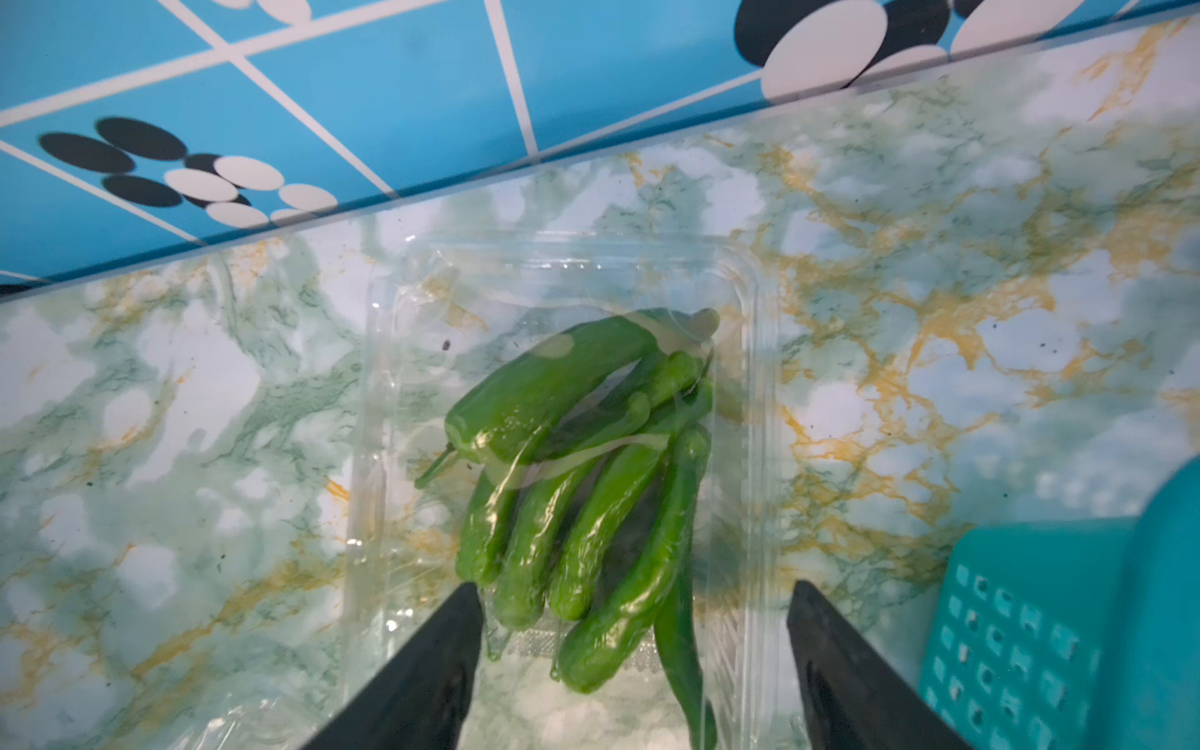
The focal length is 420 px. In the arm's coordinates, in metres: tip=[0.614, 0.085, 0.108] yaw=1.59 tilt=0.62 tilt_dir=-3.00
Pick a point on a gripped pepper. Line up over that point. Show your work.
Gripped pepper: at (502, 420)
Where the gripper would land: (634, 550)
Gap right in the image ≈ -0.045 m
Gap up in the image ≈ 0.041 m
Image right, in the arm's axes = (cos(yaw), sin(yaw)) = (cos(1.59), sin(1.59)) = (-0.019, 1.000)
Image up, in the arm's axes = (-sin(yaw), cos(yaw)) = (-1.000, -0.019)
Move = gap right × image right + gap up × image up = -0.045 × (-0.019, 1.000) + 0.041 × (-1.000, -0.019) = (-0.040, -0.046) m
New position = tip + move = (0.614, 0.085) + (-0.040, -0.046) = (0.574, 0.039) m
Length of the move = √((-0.040)² + (-0.046)²) = 0.061 m
Lined up already (within 0.02 m)? 0.061 ≥ 0.02, so no
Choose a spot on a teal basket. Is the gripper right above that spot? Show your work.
Teal basket: at (1031, 623)
Where the gripper would land: (634, 550)
Gap right in the image ≈ 0.106 m
Gap up in the image ≈ -0.009 m
Image right, in the arm's axes = (cos(yaw), sin(yaw)) = (cos(1.59), sin(1.59)) = (-0.019, 1.000)
Image up, in the arm's axes = (-sin(yaw), cos(yaw)) = (-1.000, -0.019)
Move = gap right × image right + gap up × image up = 0.106 × (-0.019, 1.000) + (-0.009) × (-1.000, -0.019) = (0.007, 0.106) m
New position = tip + move = (0.614, 0.085) + (0.007, 0.106) = (0.621, 0.191) m
Length of the move = √(0.007² + 0.106²) = 0.106 m
Lined up (within 0.02 m)? 0.106 ≥ 0.02, so no
